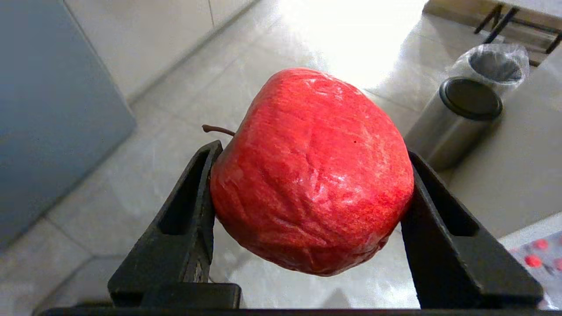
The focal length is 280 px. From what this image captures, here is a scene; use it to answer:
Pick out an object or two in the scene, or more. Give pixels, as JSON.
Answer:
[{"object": "red apple", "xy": [312, 171]}]

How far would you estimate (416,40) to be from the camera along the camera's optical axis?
147.3 centimetres

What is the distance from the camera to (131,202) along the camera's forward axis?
0.997 m

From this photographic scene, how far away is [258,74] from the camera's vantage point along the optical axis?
1.325 m

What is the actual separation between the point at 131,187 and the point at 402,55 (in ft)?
4.506

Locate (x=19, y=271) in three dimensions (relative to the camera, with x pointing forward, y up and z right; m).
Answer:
(0.879, -0.351, -0.822)

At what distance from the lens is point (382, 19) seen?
152.9 centimetres

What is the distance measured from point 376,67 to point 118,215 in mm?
1280

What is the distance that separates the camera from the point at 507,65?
0.977m

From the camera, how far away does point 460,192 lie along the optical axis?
3.069 ft

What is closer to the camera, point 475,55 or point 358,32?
point 475,55

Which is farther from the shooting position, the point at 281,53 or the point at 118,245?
the point at 281,53

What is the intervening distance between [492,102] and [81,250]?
4.619ft

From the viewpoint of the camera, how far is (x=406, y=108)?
4.144 feet

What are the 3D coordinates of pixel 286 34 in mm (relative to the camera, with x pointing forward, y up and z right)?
(1453, 642, 22)

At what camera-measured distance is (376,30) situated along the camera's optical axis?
1492mm

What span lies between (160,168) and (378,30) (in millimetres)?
1280

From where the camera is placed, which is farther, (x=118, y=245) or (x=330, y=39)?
(x=330, y=39)
